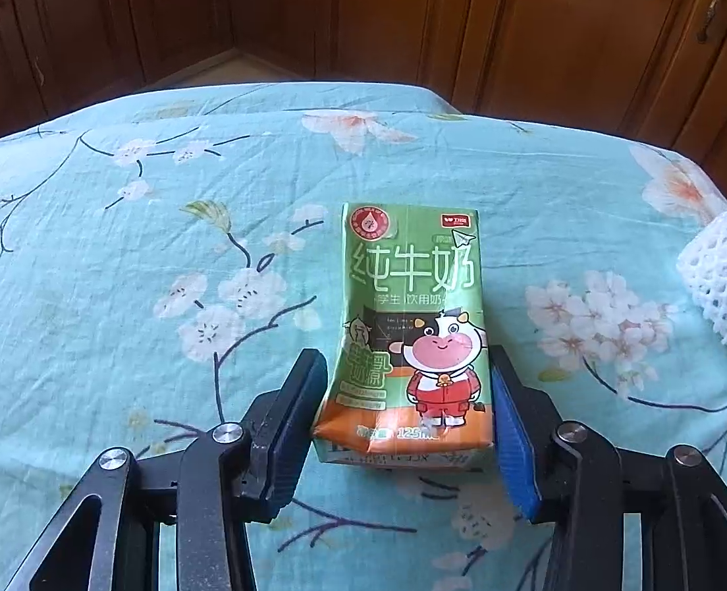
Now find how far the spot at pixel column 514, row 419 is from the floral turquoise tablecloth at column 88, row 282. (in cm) 18.2 centimeters
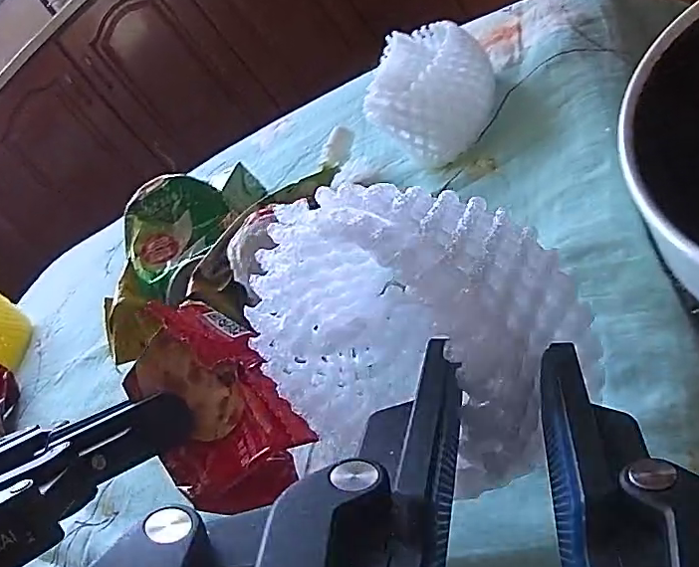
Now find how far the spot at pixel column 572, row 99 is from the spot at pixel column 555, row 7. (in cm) 12.5 centimeters
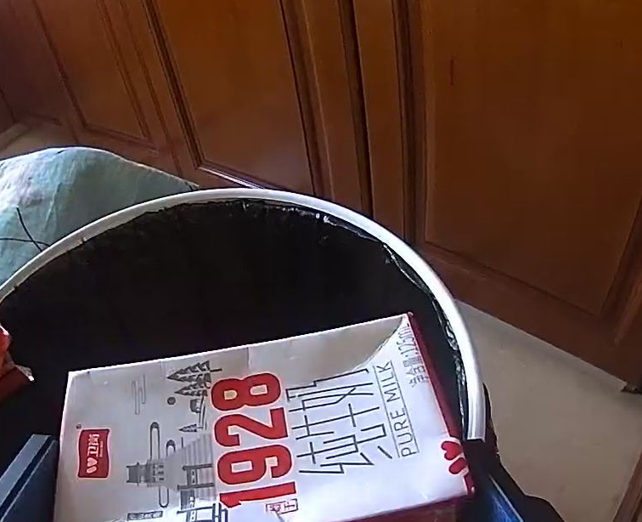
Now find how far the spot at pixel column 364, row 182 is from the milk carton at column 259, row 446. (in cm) 65.4 centimeters
